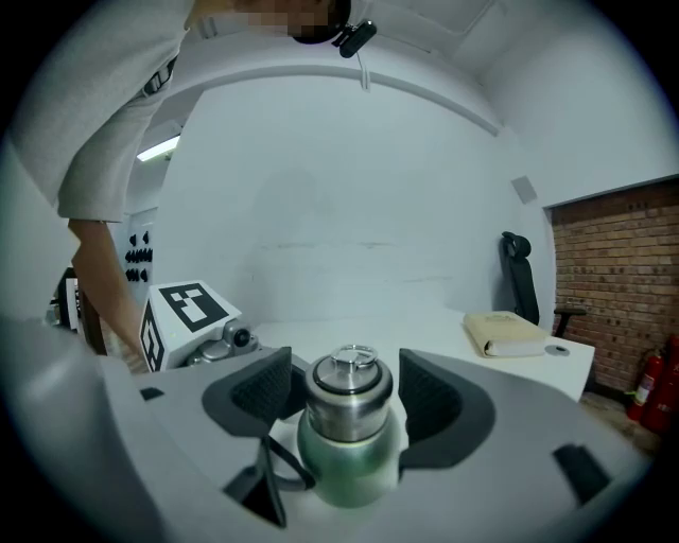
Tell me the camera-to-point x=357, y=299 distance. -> Estimated at 619mm.
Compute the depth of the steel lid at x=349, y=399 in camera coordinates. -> I'd say 64mm.
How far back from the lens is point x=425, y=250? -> 672mm.
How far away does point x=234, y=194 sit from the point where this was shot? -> Point x=234, y=194 sits about 562mm away.
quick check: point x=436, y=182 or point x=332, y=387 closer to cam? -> Point x=332, y=387, by the look of it.
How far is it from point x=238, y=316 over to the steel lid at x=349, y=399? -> Close to 146mm.
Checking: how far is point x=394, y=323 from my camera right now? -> Estimated at 531mm.
